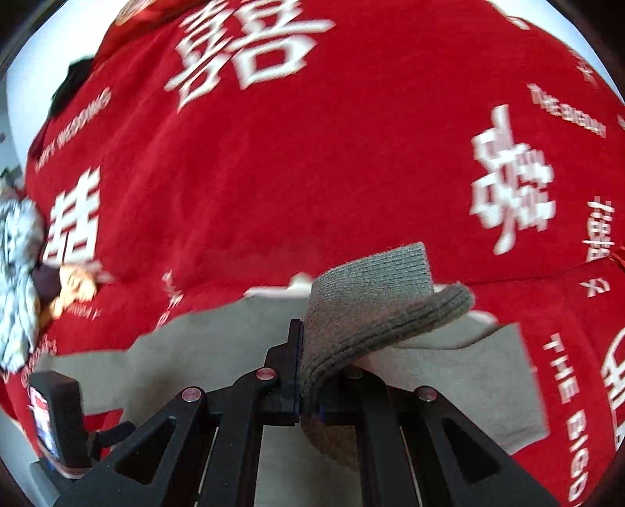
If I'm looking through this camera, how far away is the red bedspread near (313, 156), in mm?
Depth: 263 mm.
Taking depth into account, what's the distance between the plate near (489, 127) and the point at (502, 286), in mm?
No plate in view, so I can't say.
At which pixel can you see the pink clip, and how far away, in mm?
I don't see the pink clip anywhere in the frame.
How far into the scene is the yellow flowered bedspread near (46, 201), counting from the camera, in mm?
There isn't a yellow flowered bedspread in this view.
